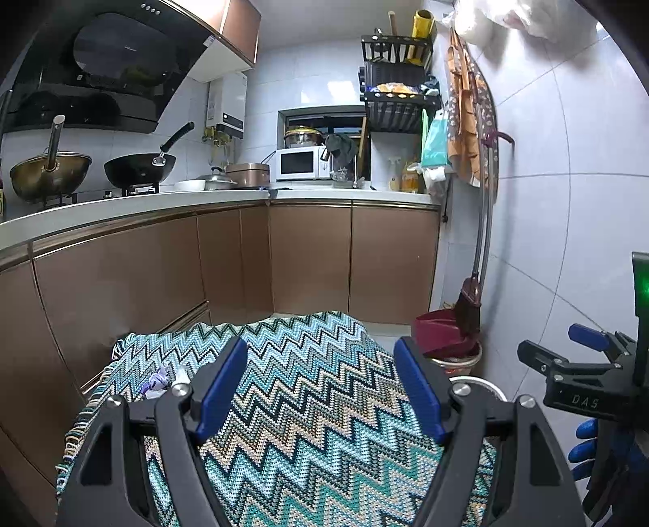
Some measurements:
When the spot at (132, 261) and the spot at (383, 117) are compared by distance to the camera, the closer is the spot at (132, 261).
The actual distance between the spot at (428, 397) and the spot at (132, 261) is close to 0.67 m.
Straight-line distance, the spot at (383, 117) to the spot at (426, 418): 1.62 m.
